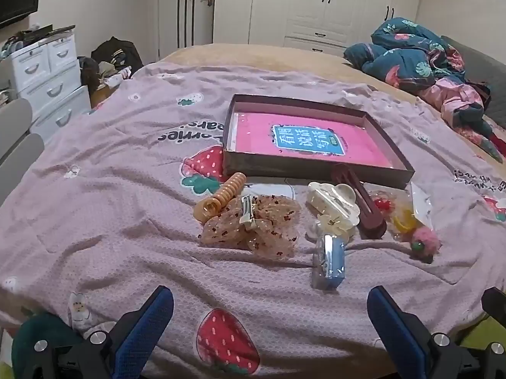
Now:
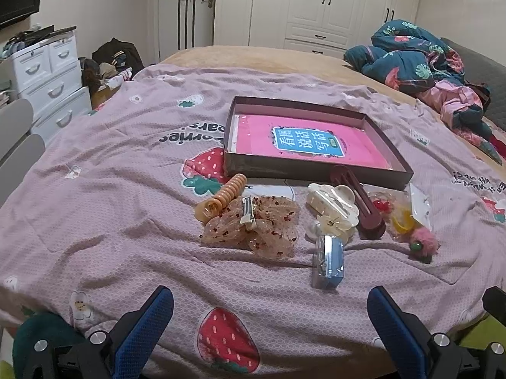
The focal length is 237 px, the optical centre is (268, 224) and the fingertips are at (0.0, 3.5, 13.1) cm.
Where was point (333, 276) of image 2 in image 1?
[334, 277]
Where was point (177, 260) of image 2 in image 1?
[176, 261]
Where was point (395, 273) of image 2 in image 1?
[396, 273]
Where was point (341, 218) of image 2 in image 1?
[342, 217]
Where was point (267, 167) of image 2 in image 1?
[267, 166]
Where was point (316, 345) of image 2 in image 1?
[317, 346]
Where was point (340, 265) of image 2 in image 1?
[341, 266]
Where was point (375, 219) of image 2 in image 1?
[376, 218]
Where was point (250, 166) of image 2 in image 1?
[250, 165]
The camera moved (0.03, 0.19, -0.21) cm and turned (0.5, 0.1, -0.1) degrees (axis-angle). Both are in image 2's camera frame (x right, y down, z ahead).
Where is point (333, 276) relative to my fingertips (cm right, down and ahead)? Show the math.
In image 1: (334, 277)
Lens distortion: small
With the camera's turn undone = (334, 277) rotated by (-0.5, -0.1, 0.1) degrees = (334, 279)
Shift in y = 279 − 276 = 3 px, too small to triangulate
Depth ≈ 19.9 cm
Right of the camera ≈ 5.7 cm
Down from the camera ≈ 4.6 cm
Offset = (right, down, depth) − fingertips = (5.7, 4.6, 19.9) − (0.0, 3.5, 13.1) = (5.7, 1.1, 6.8) cm
Between the fingers? no
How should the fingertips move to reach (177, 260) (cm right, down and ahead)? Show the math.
In image 1: (176, 261)
Lens distortion: small
With the camera's turn undone = (176, 261) rotated by (-0.5, -0.1, 0.1) degrees = (175, 263)
Shift in y = 263 − 260 = 3 px, too small to triangulate
Depth ≈ 20.0 cm
Right of the camera ≈ -8.2 cm
Down from the camera ≈ 3.2 cm
Offset = (right, down, depth) − fingertips = (-8.2, 3.2, 20.0) − (0.0, 3.5, 13.1) = (-8.2, -0.3, 6.9) cm
Between the fingers? no
